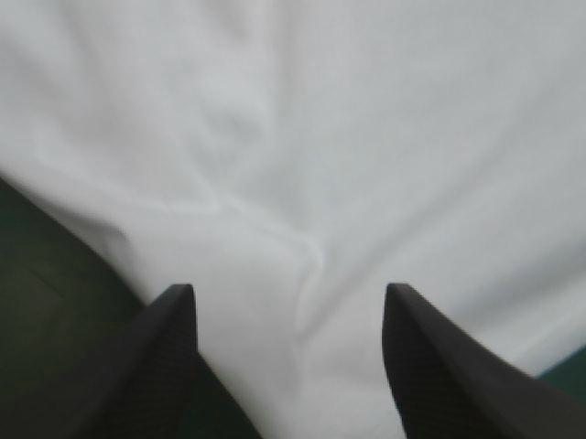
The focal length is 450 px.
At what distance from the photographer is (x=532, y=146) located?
20.3cm

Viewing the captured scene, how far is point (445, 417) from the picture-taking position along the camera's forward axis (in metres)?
0.080

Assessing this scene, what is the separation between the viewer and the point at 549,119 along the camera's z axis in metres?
0.202

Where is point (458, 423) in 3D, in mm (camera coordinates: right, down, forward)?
(27, 37, 74)

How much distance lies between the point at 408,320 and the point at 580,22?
0.172 metres

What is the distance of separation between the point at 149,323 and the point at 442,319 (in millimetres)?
61

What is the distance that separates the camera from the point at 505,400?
68 millimetres

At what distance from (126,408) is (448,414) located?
5.3 cm

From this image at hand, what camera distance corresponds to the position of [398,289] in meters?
0.111

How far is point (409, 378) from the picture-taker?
0.099 meters

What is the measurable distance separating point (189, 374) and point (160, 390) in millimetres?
20

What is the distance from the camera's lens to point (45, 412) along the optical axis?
64 mm

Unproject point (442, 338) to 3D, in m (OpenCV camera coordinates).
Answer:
(0.030, 0.027, 0.088)

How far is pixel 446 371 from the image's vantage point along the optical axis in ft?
0.260

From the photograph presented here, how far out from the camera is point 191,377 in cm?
11.4

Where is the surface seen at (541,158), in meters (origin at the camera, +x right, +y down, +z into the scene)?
(0.113, -0.017, 0.205)
